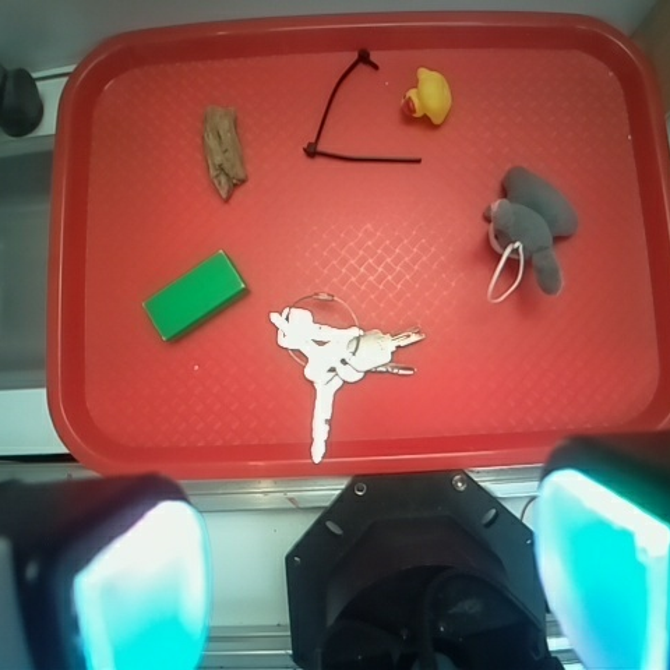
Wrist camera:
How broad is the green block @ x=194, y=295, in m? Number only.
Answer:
0.034
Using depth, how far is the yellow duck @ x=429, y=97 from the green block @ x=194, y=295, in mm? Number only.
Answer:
214
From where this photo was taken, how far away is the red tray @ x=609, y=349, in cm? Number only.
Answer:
31.8
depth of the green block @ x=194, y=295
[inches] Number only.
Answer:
12.3
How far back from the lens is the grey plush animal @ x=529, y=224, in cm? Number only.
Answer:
30.3
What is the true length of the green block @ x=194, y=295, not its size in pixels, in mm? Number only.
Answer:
68
